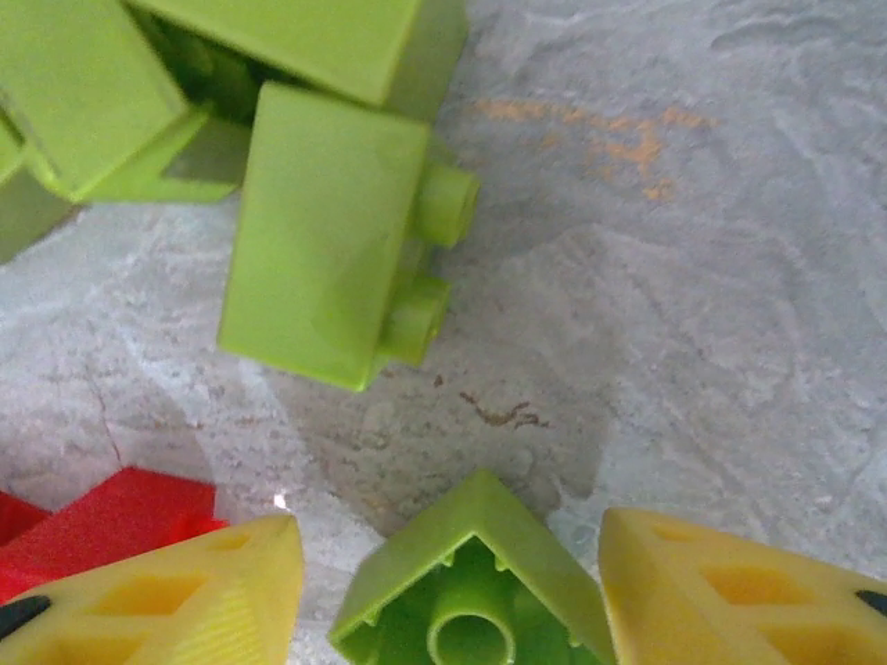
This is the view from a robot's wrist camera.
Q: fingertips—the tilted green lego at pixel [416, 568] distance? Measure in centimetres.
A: 1.4
